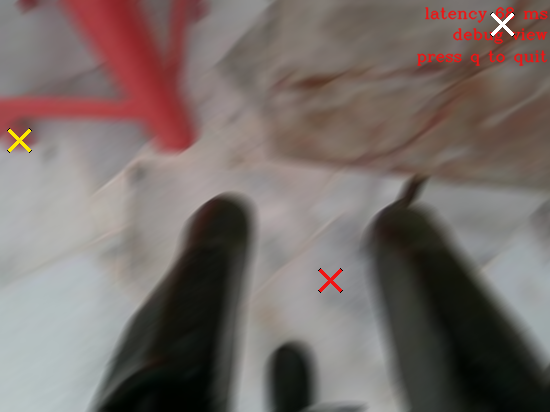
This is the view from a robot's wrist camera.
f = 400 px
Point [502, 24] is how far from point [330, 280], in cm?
49.4 cm
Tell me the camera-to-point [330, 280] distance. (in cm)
66.8 cm
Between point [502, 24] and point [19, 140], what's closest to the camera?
point [502, 24]
